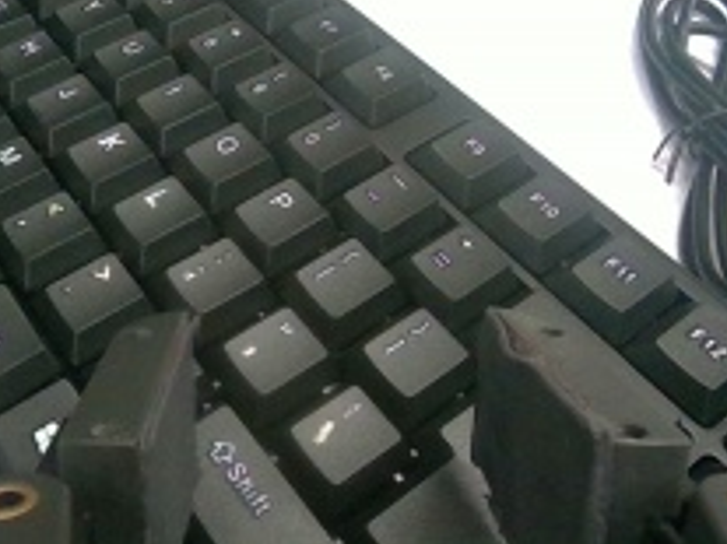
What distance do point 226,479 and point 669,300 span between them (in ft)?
0.279

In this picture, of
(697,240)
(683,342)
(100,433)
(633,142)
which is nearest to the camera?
(100,433)

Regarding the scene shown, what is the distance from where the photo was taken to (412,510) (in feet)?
0.372

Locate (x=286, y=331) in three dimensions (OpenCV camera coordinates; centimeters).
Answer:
(-1.3, 1.0, 12.9)

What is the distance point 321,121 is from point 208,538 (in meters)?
0.088

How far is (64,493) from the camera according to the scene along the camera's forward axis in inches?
2.61

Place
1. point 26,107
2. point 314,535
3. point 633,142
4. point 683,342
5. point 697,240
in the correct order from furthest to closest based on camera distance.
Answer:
point 633,142, point 697,240, point 26,107, point 683,342, point 314,535

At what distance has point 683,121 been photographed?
20.1 cm

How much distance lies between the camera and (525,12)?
0.752ft

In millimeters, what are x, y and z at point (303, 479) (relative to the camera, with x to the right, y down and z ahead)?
(-9, 33, 118)

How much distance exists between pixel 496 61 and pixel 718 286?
3.36 inches

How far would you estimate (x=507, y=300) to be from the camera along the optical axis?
141 millimetres

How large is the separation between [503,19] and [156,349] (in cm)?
17.3

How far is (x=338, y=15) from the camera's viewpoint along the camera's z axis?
182 mm

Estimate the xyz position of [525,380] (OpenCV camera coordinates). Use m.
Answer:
(0.017, 0.012, 0.085)

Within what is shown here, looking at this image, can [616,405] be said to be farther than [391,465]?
No

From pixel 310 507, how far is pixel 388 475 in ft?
0.043

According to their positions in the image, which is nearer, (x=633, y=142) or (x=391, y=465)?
(x=391, y=465)

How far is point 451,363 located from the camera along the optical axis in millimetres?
129

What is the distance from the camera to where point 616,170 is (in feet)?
0.638

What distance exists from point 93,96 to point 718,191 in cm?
14.1

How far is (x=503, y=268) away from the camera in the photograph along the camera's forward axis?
14.1 cm

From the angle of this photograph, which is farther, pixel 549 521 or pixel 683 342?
pixel 683 342
